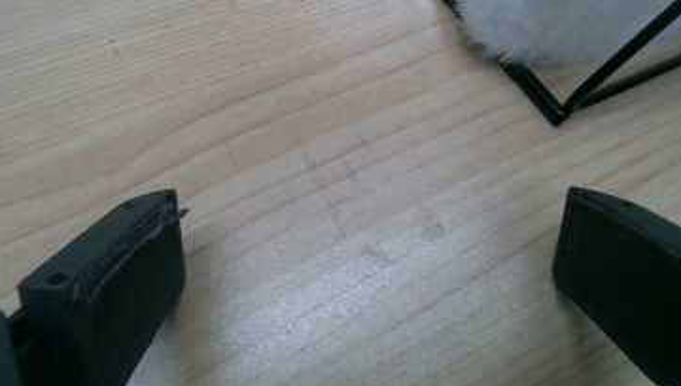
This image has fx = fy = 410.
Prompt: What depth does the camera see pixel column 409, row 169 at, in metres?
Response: Roughly 0.116 metres.

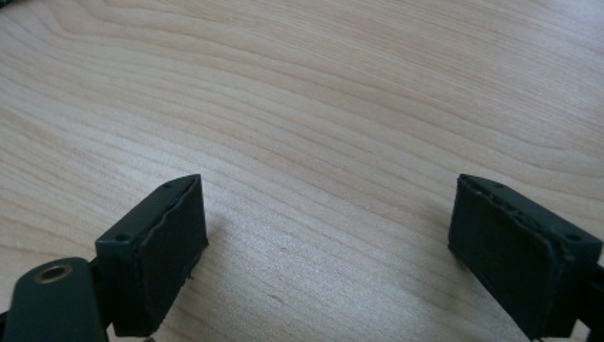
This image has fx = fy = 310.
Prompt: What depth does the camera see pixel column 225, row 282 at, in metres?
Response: Roughly 0.095 metres.

